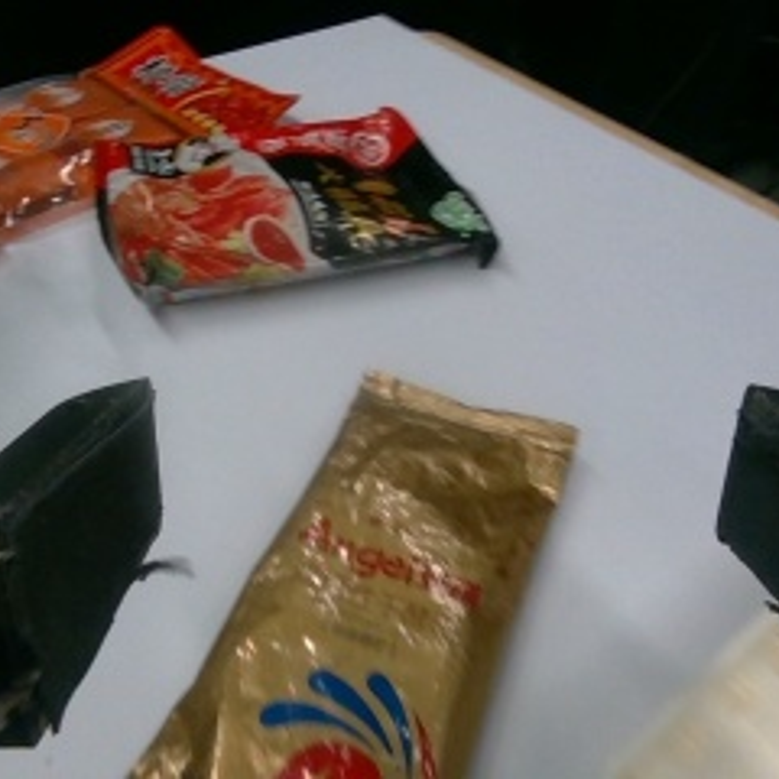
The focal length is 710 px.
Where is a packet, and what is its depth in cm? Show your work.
Location: (381, 598)
Endpoints: (258, 569), (500, 655)
Apparent size = √((500 − 258)² + (655 − 569)²) = 257 px
True size ≈ 8.6 cm
Depth = focal length × true size ÷ apparent size = 710 × 8.6 ÷ 257 = 23.8 cm
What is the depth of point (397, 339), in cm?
35.7
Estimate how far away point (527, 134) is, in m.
0.508
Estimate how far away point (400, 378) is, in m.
0.339
